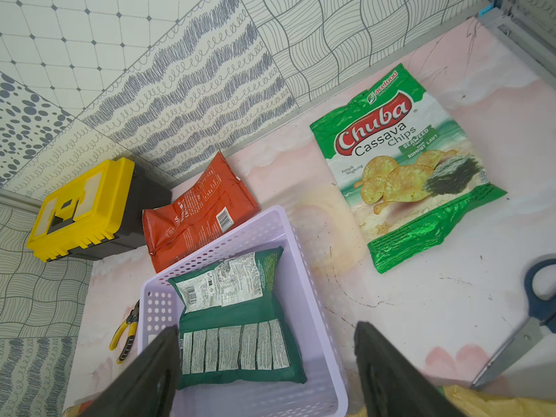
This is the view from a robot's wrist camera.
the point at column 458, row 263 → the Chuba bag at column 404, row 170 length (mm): 137
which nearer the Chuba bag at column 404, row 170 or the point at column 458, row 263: point at column 458, row 263
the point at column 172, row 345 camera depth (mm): 87
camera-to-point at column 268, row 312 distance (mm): 378
